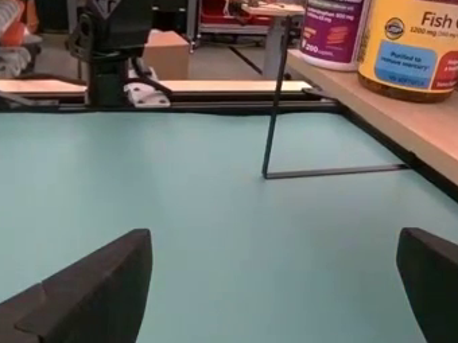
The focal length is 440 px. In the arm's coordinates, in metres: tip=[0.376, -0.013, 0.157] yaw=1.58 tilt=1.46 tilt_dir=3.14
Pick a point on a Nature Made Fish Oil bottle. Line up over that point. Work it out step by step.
Nature Made Fish Oil bottle: at (429, 8)
Spot straight below the gripper: below the image
Offset right in the image ≈ 0.116 m
Offset up in the image ≈ 0.211 m
Image right, in the arm's axes = (cos(yaw), sin(yaw)) = (cos(1.58), sin(1.58)) = (-0.009, 1.000)
Image up, in the arm's axes = (-sin(yaw), cos(yaw)) = (-1.000, -0.009)
Move = offset right × image right + offset up × image up = 0.116 × (-0.009, 1.000) + 0.211 × (-1.000, -0.009) = (-0.212, 0.114) m
Target = tip + move = (0.376, -0.013) + (-0.212, 0.114) = (0.164, 0.101) m
Distance to move = √((-0.212)² + 0.114²) = 0.241 m
Lined up already (within 0.02 m)? 0.241 ≥ 0.02, so no
